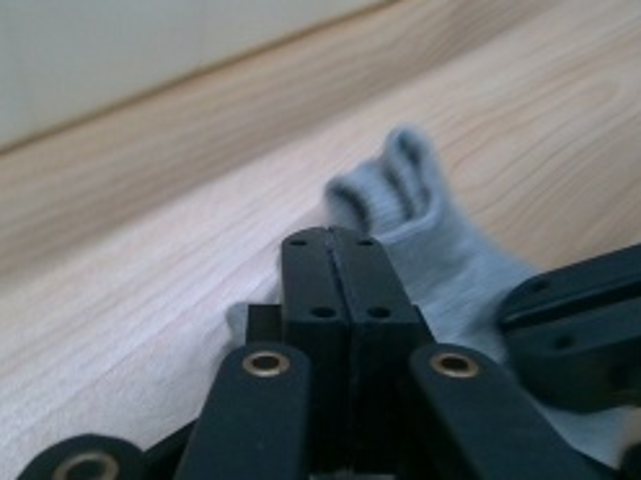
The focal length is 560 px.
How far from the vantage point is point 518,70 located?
22.6cm

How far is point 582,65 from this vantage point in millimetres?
237

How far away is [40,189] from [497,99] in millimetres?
159

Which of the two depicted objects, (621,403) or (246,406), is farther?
(621,403)

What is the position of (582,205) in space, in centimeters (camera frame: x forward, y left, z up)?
(18.1, -8.1, 1.1)

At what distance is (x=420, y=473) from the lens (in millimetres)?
70

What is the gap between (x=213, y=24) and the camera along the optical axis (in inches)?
6.71

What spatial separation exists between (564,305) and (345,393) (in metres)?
0.056

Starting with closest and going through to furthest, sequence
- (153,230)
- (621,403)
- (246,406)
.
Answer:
(246,406), (621,403), (153,230)

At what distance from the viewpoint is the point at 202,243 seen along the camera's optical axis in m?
0.144

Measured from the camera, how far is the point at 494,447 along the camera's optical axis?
57mm

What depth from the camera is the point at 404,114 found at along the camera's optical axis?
0.638ft

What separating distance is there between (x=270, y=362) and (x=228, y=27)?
13.6cm

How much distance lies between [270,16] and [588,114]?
0.398ft

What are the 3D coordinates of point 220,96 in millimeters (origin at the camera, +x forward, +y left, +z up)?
(183, 33, 47)

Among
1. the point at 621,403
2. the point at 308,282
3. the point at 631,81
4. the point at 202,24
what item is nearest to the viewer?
the point at 308,282

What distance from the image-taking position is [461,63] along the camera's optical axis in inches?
8.73

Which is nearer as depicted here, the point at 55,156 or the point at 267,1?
the point at 55,156

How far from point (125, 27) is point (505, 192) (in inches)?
4.80

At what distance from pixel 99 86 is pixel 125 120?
0.047ft

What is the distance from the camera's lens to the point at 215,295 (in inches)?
5.31

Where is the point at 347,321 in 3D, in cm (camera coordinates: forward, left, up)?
(7.7, -0.4, -1.1)
